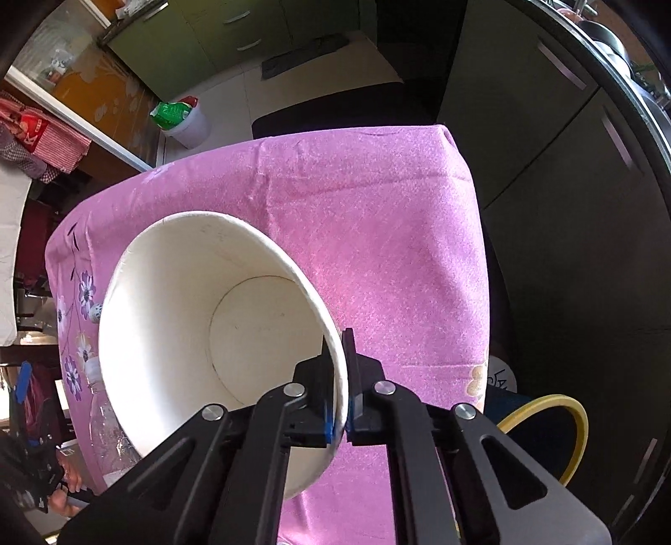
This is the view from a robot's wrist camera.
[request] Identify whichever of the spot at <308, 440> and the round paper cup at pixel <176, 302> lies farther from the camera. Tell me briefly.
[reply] Farther: the round paper cup at pixel <176, 302>
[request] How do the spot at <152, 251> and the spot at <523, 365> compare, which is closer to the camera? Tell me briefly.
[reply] Should be the spot at <152, 251>.
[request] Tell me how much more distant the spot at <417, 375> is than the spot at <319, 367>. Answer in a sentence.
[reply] The spot at <417, 375> is 66 millimeters farther back.
